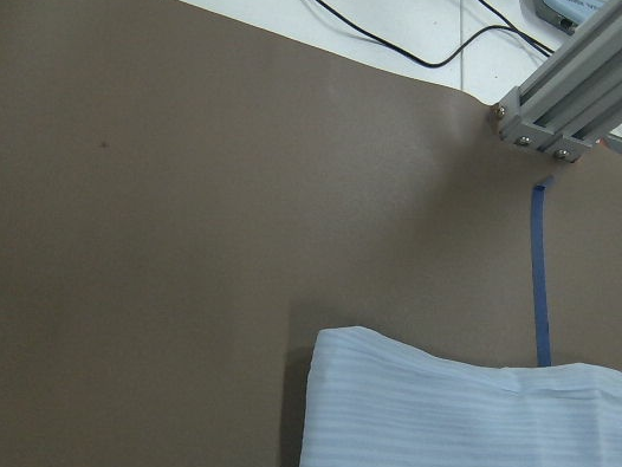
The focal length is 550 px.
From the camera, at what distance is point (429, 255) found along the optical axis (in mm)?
335

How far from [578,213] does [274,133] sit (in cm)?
22.5

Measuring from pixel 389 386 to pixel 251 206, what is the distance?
12.4 cm

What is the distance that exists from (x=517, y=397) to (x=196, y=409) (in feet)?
0.598

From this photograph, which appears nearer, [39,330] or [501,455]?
[39,330]

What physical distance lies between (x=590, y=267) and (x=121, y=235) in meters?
0.304

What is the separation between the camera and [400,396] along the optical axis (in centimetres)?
29.2

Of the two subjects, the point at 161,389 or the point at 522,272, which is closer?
the point at 161,389

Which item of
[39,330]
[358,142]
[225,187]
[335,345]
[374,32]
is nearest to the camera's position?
[39,330]

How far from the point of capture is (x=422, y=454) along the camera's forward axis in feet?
0.931

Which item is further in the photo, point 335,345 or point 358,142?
point 358,142

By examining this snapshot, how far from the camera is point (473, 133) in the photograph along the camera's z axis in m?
0.387

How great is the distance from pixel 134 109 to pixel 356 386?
0.194m

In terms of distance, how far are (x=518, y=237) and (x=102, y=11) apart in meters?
0.295

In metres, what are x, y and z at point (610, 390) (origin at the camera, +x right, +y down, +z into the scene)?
(0.185, 0.097, 0.334)

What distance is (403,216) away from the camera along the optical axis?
34.0 centimetres

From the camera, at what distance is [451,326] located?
12.59 inches

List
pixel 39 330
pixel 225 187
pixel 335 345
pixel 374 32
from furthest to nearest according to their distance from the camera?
pixel 374 32 > pixel 225 187 > pixel 335 345 > pixel 39 330

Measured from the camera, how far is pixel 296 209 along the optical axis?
318 mm

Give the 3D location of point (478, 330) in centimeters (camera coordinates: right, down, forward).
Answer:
(10.0, 5.8, 32.5)

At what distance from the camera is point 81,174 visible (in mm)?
285

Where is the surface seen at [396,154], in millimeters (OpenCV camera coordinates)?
(56, -51, 358)

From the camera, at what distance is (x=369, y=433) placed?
0.279m
